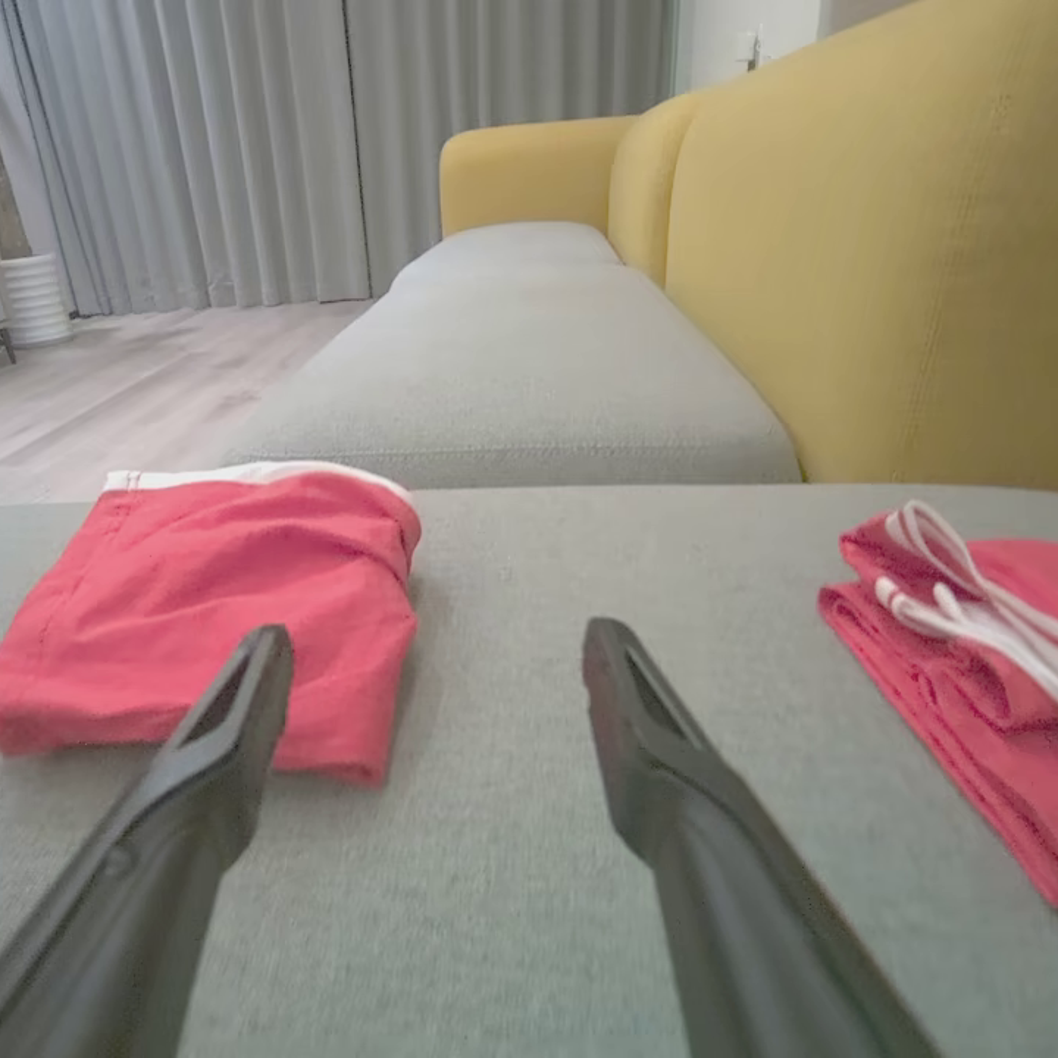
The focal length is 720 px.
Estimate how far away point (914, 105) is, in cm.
51.5
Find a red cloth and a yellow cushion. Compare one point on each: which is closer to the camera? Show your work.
Red cloth: pixel (240, 548), depth ≈ 28.3 cm
Yellow cushion: pixel (651, 144), depth ≈ 167.4 cm
Depths: 28.3 < 167.4
Answer: red cloth
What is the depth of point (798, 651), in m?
0.286
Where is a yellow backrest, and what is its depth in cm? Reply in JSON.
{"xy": [1017, 225], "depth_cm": 46.6}
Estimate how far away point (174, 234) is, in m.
3.687
